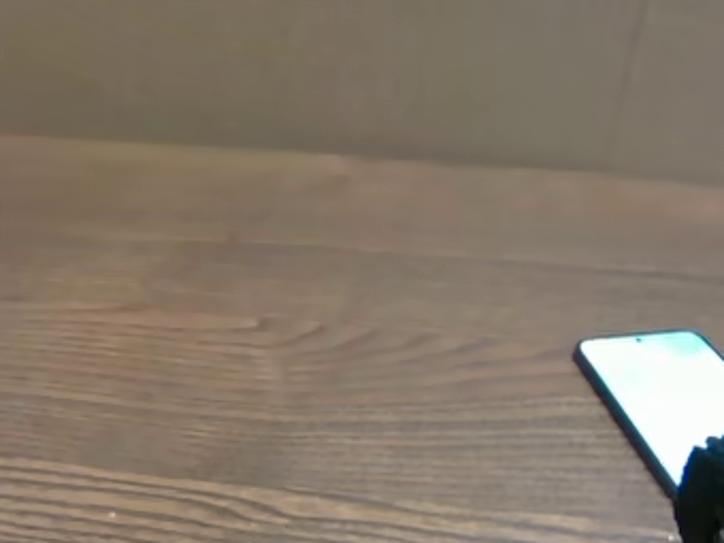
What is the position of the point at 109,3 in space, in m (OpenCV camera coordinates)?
(-0.220, -0.234, 0.578)

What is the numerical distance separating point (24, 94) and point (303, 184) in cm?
29.9

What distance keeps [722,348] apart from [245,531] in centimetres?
28.6

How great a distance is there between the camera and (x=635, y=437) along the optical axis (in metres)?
0.33

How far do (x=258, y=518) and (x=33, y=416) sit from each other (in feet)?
0.42

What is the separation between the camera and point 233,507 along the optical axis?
11.62 inches

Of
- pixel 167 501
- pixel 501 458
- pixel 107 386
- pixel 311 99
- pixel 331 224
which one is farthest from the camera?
pixel 311 99

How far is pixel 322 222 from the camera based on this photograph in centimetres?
50.9

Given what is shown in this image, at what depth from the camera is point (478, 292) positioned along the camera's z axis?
0.44 meters

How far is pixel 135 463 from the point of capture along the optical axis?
312mm

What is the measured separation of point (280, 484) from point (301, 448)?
0.02 meters

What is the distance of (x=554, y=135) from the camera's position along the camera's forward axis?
600mm

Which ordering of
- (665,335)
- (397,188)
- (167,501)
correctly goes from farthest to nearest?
(397,188), (665,335), (167,501)

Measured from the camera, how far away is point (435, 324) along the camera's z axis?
16.11 inches

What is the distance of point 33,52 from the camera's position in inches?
24.03

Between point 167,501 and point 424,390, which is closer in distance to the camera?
point 167,501

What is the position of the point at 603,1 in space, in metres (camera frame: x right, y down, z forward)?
(0.188, -0.211, 0.538)

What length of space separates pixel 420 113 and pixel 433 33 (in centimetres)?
7.0

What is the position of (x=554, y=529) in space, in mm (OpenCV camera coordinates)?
(79, 106, 296)

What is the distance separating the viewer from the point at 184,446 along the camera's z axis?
1.056ft

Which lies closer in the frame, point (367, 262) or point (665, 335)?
point (665, 335)

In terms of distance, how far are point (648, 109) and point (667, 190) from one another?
0.226ft

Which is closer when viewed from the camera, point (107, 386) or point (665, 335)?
point (107, 386)
